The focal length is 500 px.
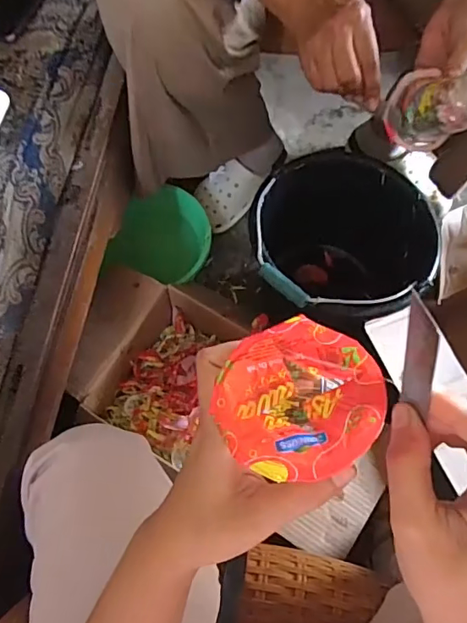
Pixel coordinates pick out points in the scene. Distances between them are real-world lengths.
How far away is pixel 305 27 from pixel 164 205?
1.458ft

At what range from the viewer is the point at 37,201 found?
645 millimetres

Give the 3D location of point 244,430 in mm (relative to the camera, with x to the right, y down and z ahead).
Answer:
(4, 52, 207)

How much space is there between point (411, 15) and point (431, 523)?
2.459ft

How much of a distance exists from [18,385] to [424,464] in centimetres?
50.1

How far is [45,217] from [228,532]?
1.756 ft

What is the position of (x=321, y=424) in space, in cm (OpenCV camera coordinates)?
(3.7, 4.9, 20.6)

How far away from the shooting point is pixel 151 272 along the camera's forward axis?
95.6 cm

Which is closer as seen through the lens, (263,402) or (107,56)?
(263,402)

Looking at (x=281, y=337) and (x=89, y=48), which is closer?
(x=281, y=337)

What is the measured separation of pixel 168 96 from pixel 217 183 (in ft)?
0.957

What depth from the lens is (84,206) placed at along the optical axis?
2.238 ft

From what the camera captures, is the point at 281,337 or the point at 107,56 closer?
the point at 281,337

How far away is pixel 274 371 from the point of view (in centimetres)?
22.2

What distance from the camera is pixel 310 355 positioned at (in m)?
0.225

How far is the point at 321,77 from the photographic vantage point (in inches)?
21.86

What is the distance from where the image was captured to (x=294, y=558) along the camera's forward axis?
0.495 m

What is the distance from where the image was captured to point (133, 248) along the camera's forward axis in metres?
0.956

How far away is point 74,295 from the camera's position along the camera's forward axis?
0.671 m

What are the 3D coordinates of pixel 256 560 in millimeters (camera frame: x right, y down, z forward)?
(24, 260, 479)

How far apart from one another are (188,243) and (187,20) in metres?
0.380
